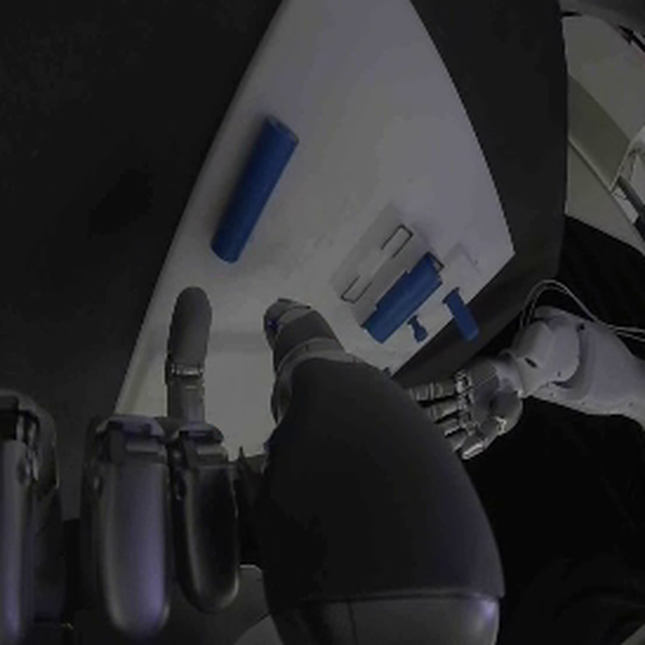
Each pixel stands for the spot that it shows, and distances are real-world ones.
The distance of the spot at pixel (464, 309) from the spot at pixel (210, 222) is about 27.1 centimetres.
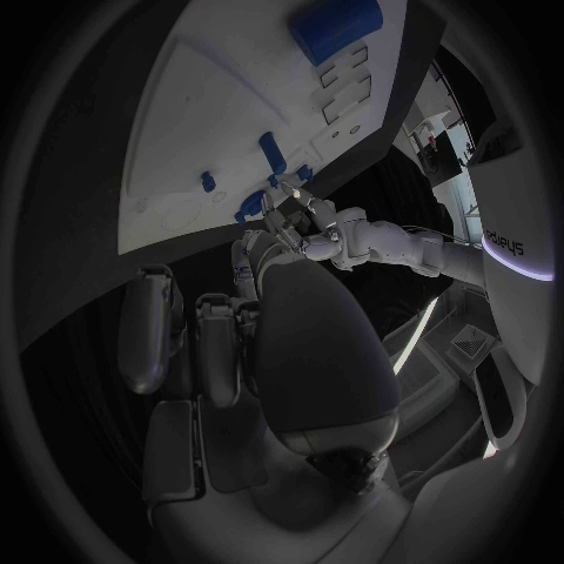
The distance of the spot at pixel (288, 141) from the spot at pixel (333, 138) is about 9.7 centimetres.
